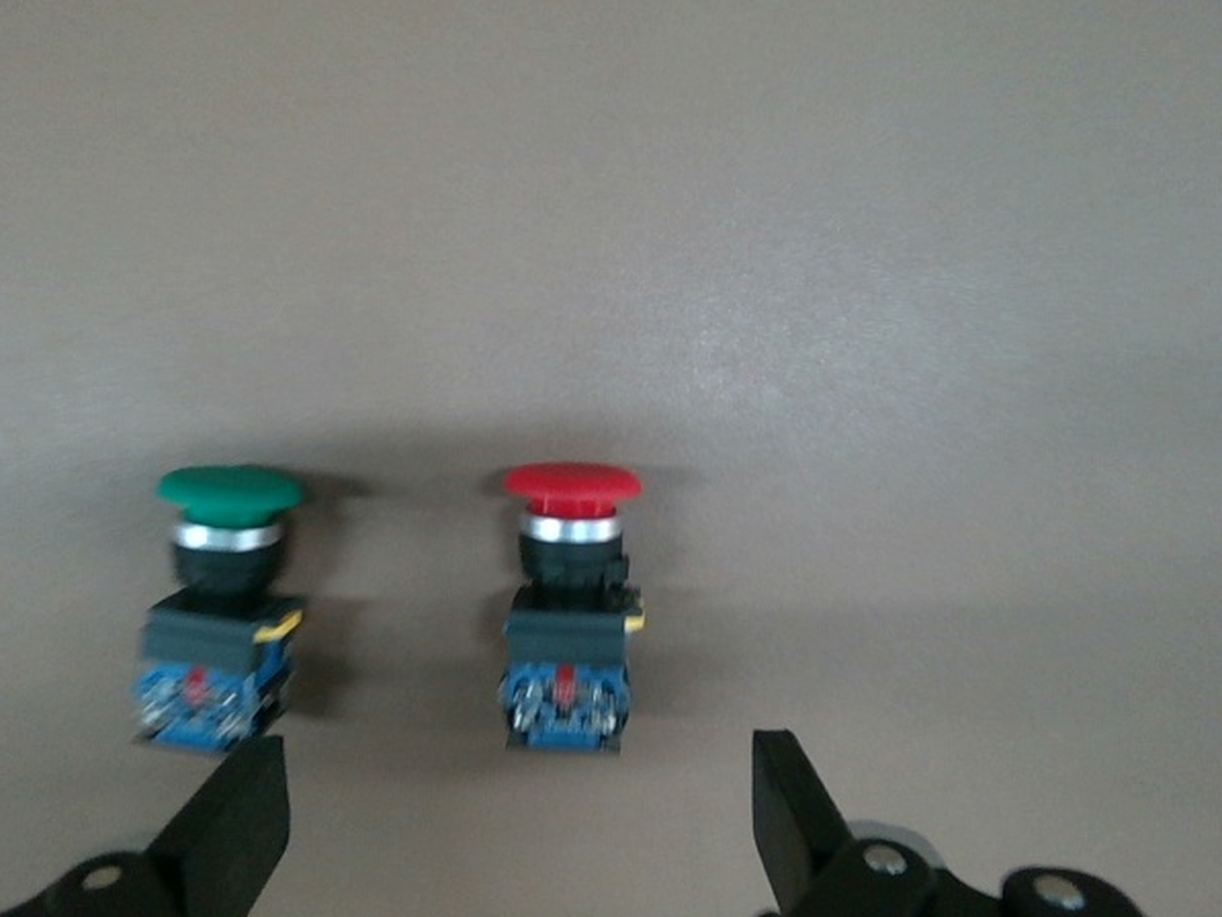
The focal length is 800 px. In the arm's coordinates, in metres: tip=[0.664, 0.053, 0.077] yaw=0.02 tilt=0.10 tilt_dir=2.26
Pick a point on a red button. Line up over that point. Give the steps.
Red button: at (574, 602)
Going straight down, the gripper lands at: (543, 667)
Error right in the image ~ 0.008 m
Error up in the image ~ 0.017 m
Image right, in the arm's axes = (cos(yaw), sin(yaw)) = (cos(0.02), sin(0.02)) = (1.000, 0.020)
Image up, in the arm's axes = (-sin(yaw), cos(yaw)) = (-0.020, 1.000)
Move = error right * image right + error up * image up = 0.008 * (1.000, 0.020) + 0.017 * (-0.020, 1.000) = (0.008, 0.017) m
New position = tip + move = (0.664, 0.053) + (0.008, 0.017) = (0.672, 0.070) m
Length of the move = sqrt(0.008**2 + 0.017**2) = 0.019 m
Lined up before moving (within 0.02 m)? 0.019 < 0.02, so yes
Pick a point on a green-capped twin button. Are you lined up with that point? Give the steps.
Green-capped twin button: at (222, 602)
Going straight down, the gripper lands at: (543, 667)
Error right in the image ~ -0.094 m
Error up in the image ~ 0.017 m
Image right, in the arm's axes = (cos(yaw), sin(yaw)) = (cos(0.02), sin(0.02)) = (1.000, 0.020)
Image up, in the arm's axes = (-sin(yaw), cos(yaw)) = (-0.020, 1.000)
Move = error right * image right + error up * image up = -0.094 * (1.000, 0.020) + 0.017 * (-0.020, 1.000) = (-0.094, 0.015) m
New position = tip + move = (0.664, 0.053) + (-0.094, 0.015) = (0.570, 0.068) m
Length of the move = sqrt((-0.094)**2 + 0.015**2) = 0.095 m
Lined up (within 0.02 m)? 0.095 >= 0.02, so no
